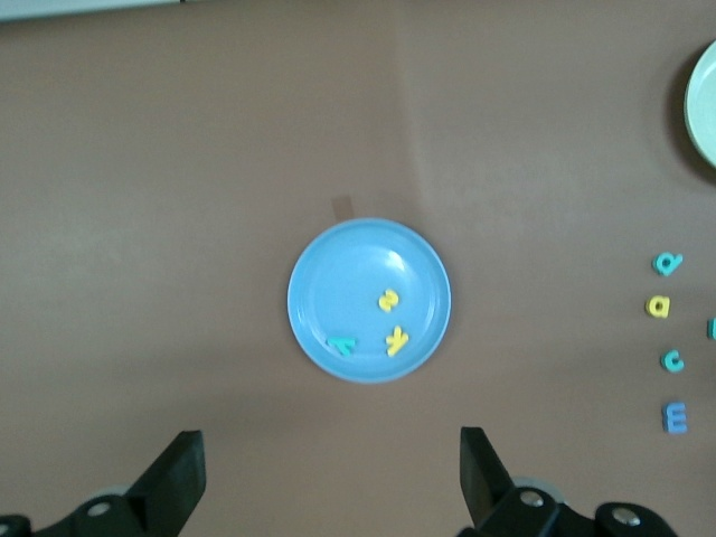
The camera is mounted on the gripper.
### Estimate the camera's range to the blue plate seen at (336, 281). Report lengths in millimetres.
541

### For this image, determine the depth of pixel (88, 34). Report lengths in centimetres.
53.7

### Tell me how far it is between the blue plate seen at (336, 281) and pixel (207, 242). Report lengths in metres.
0.170

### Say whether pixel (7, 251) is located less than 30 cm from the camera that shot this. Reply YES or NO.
NO

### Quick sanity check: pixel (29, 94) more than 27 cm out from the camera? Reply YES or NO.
YES

